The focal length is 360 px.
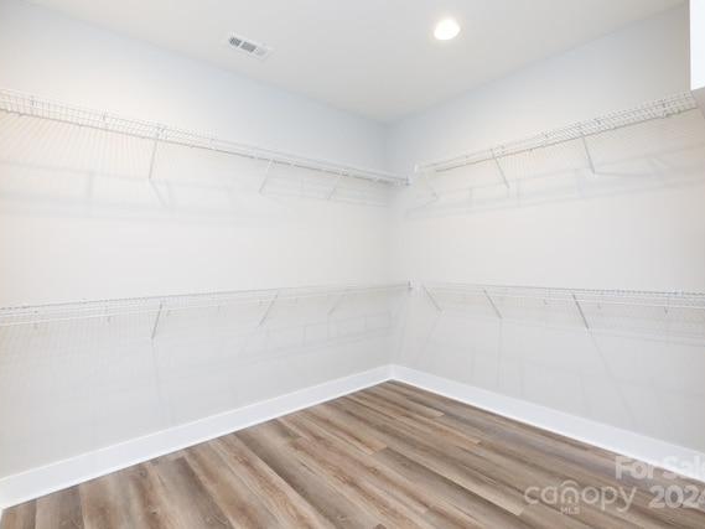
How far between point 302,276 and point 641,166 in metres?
2.30

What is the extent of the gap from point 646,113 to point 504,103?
89cm

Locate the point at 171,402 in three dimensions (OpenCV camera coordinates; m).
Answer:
(-1.13, 0.86, 2.24)

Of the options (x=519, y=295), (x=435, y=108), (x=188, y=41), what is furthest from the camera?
(x=435, y=108)

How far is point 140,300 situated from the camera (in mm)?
2041

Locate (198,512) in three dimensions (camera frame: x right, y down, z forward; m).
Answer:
(-0.71, 1.15, 1.67)

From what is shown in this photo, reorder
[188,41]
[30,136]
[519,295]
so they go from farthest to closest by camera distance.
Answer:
[519,295] → [188,41] → [30,136]

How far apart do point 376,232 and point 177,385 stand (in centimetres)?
210

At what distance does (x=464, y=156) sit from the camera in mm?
2766

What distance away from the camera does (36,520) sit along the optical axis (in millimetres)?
1605

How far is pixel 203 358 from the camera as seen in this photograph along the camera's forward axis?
238 centimetres

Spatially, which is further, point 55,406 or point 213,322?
point 213,322

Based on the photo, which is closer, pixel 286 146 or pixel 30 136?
pixel 30 136

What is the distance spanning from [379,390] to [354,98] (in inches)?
98.8

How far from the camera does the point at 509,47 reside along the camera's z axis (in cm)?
231

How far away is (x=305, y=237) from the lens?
2.93m

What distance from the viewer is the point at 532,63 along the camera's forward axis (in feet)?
8.24

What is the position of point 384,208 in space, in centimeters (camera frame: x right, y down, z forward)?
(31, -55, 356)

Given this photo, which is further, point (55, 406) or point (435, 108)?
point (435, 108)

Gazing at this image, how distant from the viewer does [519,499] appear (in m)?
1.73

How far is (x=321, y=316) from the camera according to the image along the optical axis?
9.97ft

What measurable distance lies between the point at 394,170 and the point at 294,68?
1.37 m

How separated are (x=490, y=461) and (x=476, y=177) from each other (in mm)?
1982
